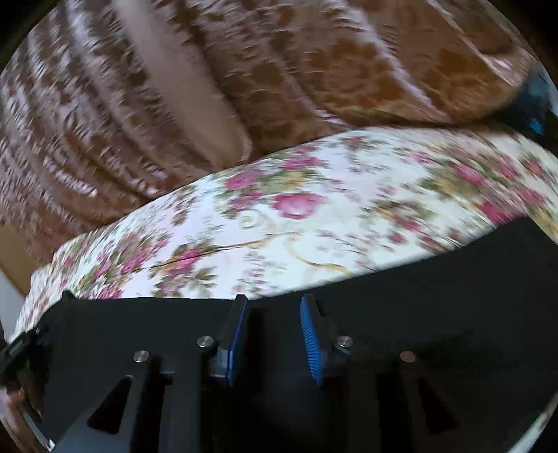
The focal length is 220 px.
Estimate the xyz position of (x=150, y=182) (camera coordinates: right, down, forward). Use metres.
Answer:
(-0.316, -0.153, 0.464)

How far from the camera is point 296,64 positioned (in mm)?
324

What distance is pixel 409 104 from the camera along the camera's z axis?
0.294 meters

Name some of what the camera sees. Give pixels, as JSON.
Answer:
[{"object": "pants", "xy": [453, 296]}]

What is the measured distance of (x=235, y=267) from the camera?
0.202m

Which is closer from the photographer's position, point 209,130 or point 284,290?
point 284,290

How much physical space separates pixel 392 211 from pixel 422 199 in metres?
0.043

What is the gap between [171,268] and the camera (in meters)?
0.229

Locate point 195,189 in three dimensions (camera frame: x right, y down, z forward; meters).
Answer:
(-0.153, -0.104, 0.388)

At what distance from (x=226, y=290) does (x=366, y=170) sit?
23.6 cm

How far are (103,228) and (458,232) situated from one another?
781 mm

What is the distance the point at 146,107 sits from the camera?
0.348m

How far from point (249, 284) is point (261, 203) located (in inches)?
5.10

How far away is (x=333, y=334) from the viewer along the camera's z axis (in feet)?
0.262

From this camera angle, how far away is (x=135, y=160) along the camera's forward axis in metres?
0.412

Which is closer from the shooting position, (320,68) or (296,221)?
(296,221)

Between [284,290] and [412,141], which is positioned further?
[412,141]

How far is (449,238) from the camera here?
0.469 ft
